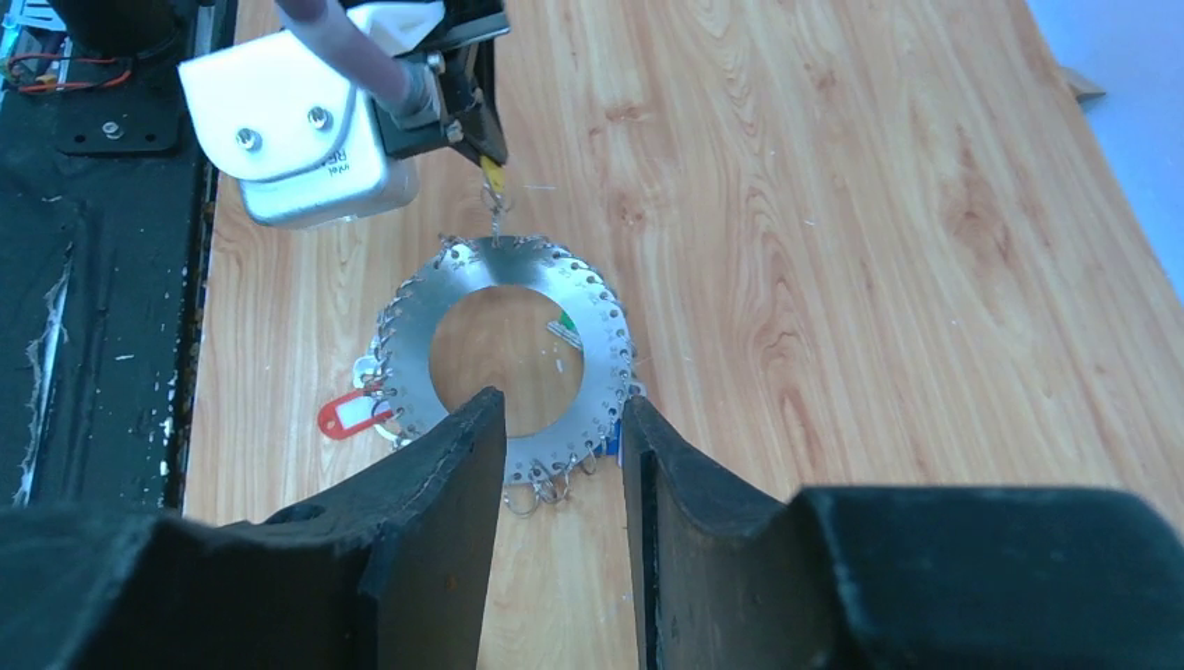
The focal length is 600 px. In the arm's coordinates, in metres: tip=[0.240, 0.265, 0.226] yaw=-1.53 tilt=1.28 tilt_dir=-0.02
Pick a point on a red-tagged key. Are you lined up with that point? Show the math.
Red-tagged key: at (351, 412)
Going straight down, the gripper lands at: (513, 505)
Gap right in the picture ≈ -0.096 m
Gap up in the picture ≈ 0.051 m
Picture right, in the arm's axes = (cos(yaw), sin(yaw)) = (cos(-1.53), sin(-1.53)) = (0.041, -0.999)
Picture up, in the arm's axes = (-sin(yaw), cos(yaw)) = (0.999, 0.041)
Move = gap right * picture right + gap up * picture up = -0.096 * (0.041, -0.999) + 0.051 * (0.999, 0.041) = (0.047, 0.098) m
New position = tip + move = (0.240, 0.265) + (0.047, 0.098) = (0.287, 0.363) m
Distance to move = sqrt(0.047^2 + 0.098^2) = 0.109 m
Lined up (within 0.02 m)? 0.109 >= 0.02, so no
